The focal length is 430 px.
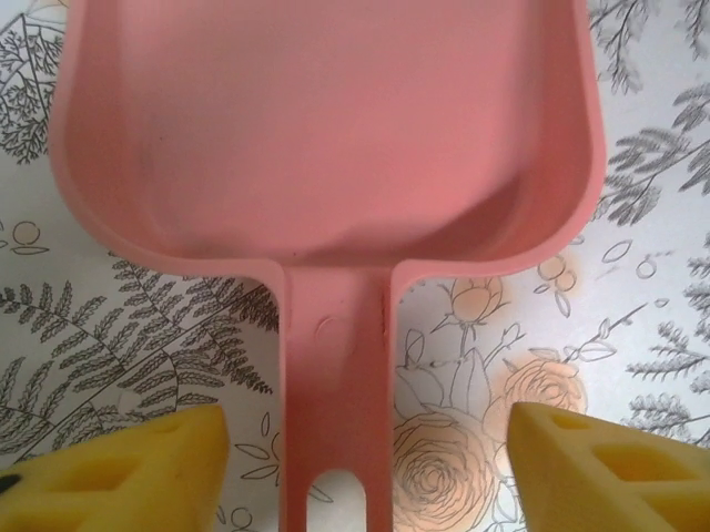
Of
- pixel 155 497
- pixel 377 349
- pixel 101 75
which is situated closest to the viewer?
pixel 155 497

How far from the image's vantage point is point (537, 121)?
5.59 inches

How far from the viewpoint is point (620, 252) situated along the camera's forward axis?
5.48 inches

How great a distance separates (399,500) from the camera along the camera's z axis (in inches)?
5.04

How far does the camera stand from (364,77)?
0.14 m

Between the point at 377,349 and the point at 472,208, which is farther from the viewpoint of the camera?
the point at 472,208

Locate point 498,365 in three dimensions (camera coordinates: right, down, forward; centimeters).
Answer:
(4.3, 3.1, 13.4)

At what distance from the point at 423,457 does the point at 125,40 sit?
0.16m

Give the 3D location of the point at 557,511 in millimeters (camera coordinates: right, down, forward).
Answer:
(32, 40, 69)

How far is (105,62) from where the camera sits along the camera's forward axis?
12.5cm

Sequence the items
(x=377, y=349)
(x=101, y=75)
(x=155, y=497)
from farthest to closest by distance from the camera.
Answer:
1. (x=101, y=75)
2. (x=377, y=349)
3. (x=155, y=497)

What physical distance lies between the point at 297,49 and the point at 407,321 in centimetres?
9.4

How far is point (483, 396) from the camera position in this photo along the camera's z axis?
0.435 feet

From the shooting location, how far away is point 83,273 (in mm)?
127

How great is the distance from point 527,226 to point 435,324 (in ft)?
0.14

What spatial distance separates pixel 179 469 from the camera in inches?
2.77

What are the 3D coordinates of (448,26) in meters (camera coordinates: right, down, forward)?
(0.030, -0.081, 0.143)

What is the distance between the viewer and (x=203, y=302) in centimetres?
12.9

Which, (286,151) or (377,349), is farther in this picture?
(286,151)

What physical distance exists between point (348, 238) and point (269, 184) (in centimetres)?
3.0

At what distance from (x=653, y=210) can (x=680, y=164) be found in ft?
0.06

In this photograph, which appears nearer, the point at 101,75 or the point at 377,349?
the point at 377,349
